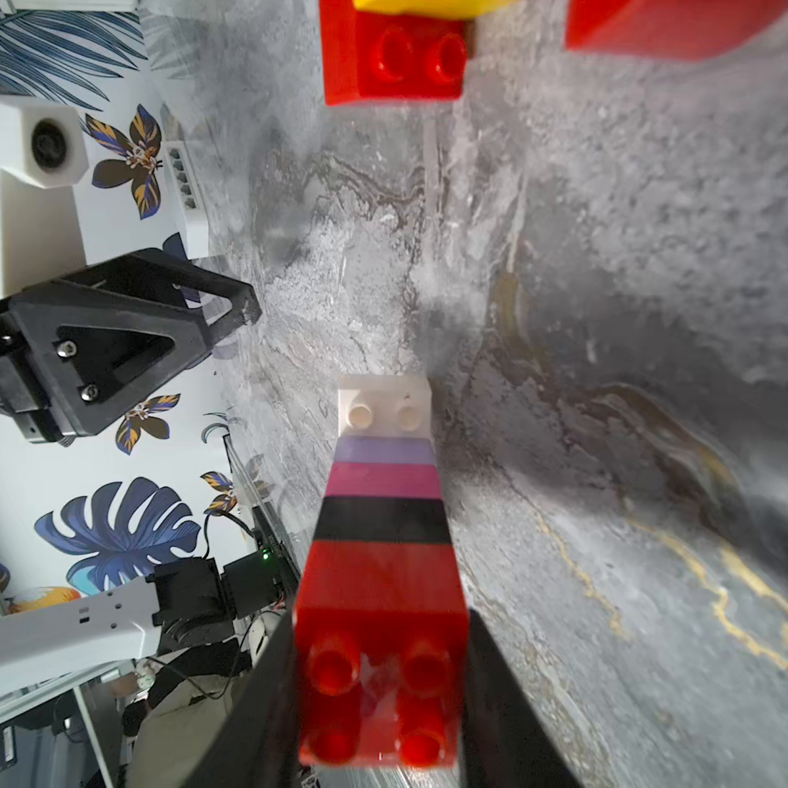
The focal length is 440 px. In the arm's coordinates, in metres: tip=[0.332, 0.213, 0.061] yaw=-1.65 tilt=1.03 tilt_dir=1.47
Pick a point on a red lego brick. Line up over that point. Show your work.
Red lego brick: pixel (392, 58)
Spot straight below the gripper: (567, 532)
Offset right in the image ≈ -0.051 m
Offset up in the image ≈ 0.106 m
Image right, in the arm's axes = (cos(yaw), sin(yaw)) = (cos(-1.65), sin(-1.65)) = (-0.079, -0.997)
Image up, in the arm's axes = (-sin(yaw), cos(yaw)) = (0.997, -0.079)
Move = offset right · image right + offset up · image up = -0.051 · (-0.079, -0.997) + 0.106 · (0.997, -0.079) = (0.110, 0.042) m
Target = tip + move = (0.332, 0.213) + (0.110, 0.042) = (0.442, 0.255) m
Length of the move = √(0.110² + 0.042²) = 0.118 m
Lined up already (within 0.02 m)? 0.118 ≥ 0.02, so no
